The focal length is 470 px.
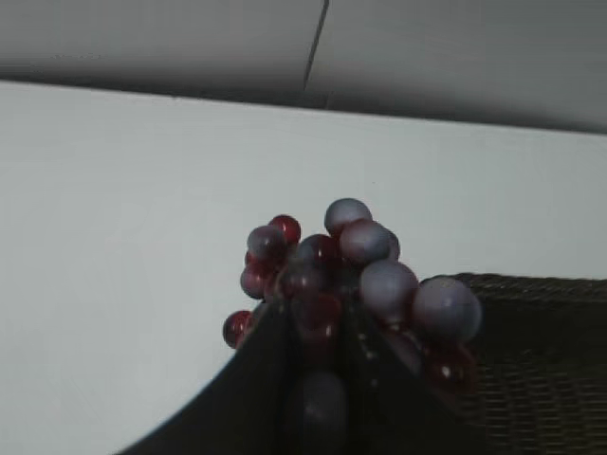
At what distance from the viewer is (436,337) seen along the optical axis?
0.383ft

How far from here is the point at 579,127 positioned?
1.990 feet

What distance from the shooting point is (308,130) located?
48.4cm

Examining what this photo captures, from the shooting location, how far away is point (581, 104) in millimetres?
567

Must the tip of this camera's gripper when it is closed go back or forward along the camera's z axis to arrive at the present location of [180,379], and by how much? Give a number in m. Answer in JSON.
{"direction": "forward", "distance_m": 0.227}

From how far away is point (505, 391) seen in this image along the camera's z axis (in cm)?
38.6

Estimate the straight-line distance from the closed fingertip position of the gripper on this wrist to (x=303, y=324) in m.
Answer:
0.02

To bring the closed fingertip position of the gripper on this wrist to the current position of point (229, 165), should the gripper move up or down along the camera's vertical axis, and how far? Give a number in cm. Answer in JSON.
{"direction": "up", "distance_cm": 8.0}

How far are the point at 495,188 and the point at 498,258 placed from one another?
84 millimetres

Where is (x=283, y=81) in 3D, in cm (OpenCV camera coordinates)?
(-2.3, -14.4, 51.5)

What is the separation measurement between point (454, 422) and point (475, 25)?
1.535ft

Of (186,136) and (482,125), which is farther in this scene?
(482,125)

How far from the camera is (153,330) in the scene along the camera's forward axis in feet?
1.18

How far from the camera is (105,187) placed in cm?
40.8

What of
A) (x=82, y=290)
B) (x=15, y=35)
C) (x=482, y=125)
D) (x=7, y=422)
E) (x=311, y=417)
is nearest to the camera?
(x=311, y=417)

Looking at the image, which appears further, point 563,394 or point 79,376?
point 563,394

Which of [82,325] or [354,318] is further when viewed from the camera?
[82,325]

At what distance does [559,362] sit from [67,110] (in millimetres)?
492

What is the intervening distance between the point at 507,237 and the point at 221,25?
35.0cm

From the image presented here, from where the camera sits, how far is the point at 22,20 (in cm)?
43.2

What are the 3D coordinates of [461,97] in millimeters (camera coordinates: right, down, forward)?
(185, -135, 551)

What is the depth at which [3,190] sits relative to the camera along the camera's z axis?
390mm

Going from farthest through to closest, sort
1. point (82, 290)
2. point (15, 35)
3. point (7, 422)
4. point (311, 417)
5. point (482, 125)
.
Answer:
point (482, 125)
point (15, 35)
point (82, 290)
point (7, 422)
point (311, 417)

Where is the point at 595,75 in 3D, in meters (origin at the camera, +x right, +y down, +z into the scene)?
(0.324, -0.152, 0.523)

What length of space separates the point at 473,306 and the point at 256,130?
1.245ft

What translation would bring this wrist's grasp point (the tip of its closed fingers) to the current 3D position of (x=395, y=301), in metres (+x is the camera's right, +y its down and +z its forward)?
(0.021, -0.012, 0.000)
